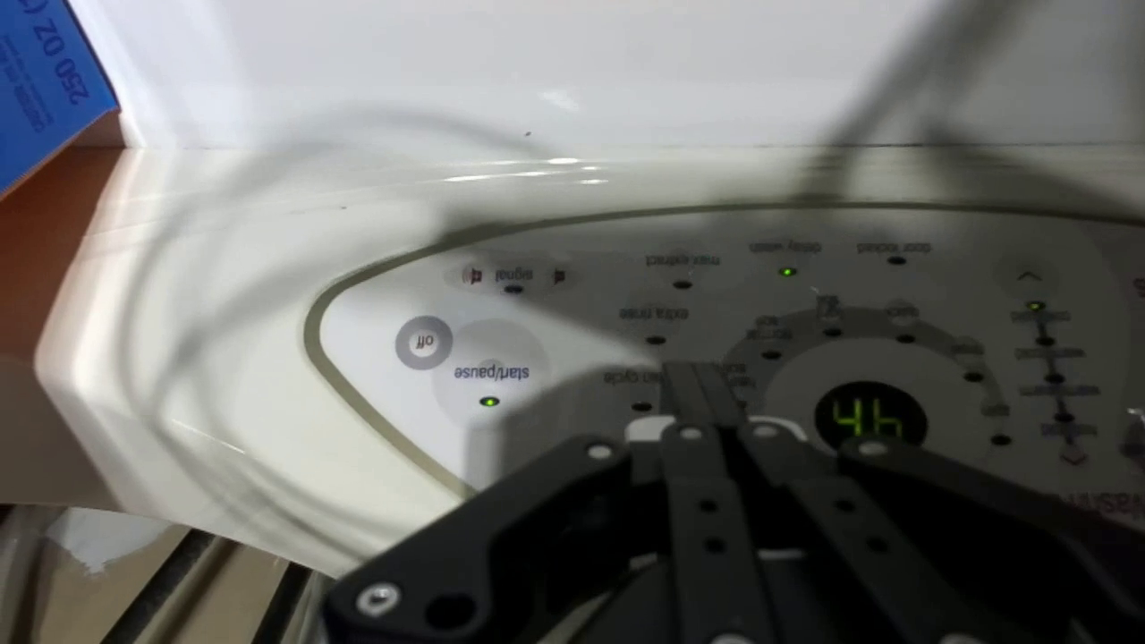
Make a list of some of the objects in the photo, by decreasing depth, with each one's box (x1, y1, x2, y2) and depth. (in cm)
1. white washing machine: [35, 0, 1145, 575]; 21.3 cm
2. blue cardboard box: [0, 0, 117, 195]; 20.5 cm

